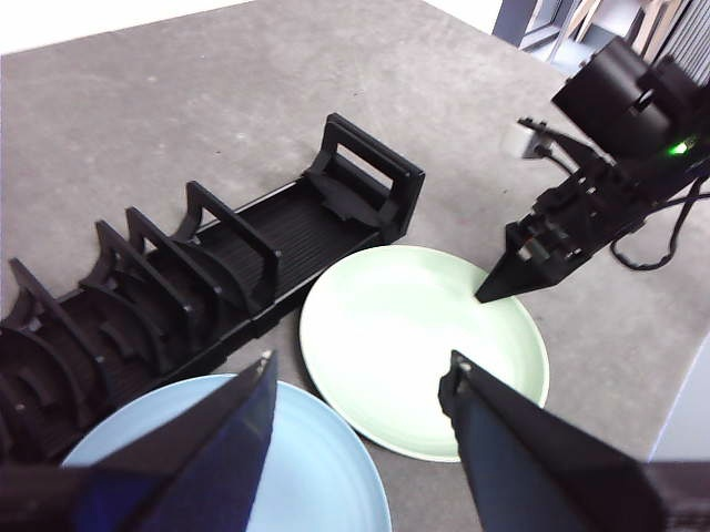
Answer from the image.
**Question:** Depth check: is the green plate at (421, 331) in front of the blue plate at (300, 467) from the camera's point of view?
**Answer:** nope

**Question:** How long would a straight line from the blue plate at (300, 467) to the green plate at (421, 331) be (meters)?
**Answer:** 0.154 m

**Question:** Need depth of pixel (74, 458) from the camera. Give it in meters.
**Answer:** 0.297 m

**Question:** What's the depth to pixel (282, 351) (meters)?
**Answer:** 0.402 m

**Question:** Can you tell how far pixel (454, 226) is from the camera (meters)?
**Answer:** 0.535 m

**Question:** Kindly provide the distance between pixel (419, 208) and pixel (523, 207). Give it in meters.
**Answer:** 0.126 m

